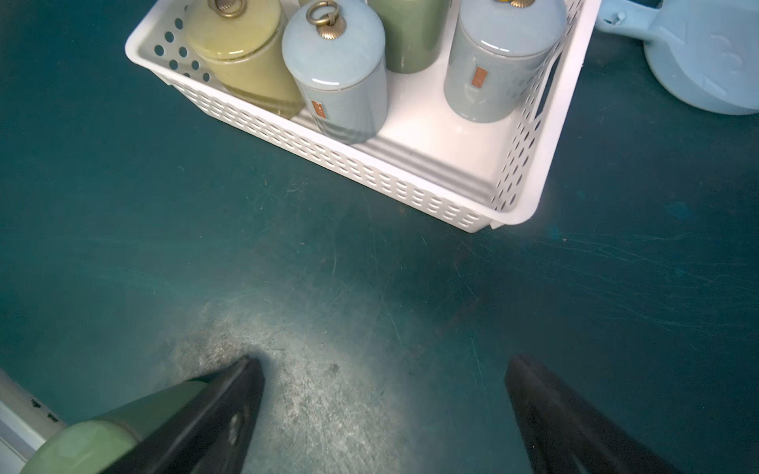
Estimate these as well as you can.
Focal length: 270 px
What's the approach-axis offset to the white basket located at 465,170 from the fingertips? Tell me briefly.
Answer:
Estimated 20.6 centimetres.
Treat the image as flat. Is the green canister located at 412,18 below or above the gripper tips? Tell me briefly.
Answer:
The green canister located at 412,18 appears above the gripper tips in the image.
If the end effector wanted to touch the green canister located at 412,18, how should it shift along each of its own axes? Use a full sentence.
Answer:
The gripper should go 2.3 centimetres right, 13.6 centimetres up and 22.9 centimetres forward.
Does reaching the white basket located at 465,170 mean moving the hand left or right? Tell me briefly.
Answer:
right
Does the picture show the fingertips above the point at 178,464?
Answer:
Yes.
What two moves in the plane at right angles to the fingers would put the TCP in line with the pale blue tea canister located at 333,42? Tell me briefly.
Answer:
Move the gripper 4.1 centimetres left and 11.4 centimetres up.
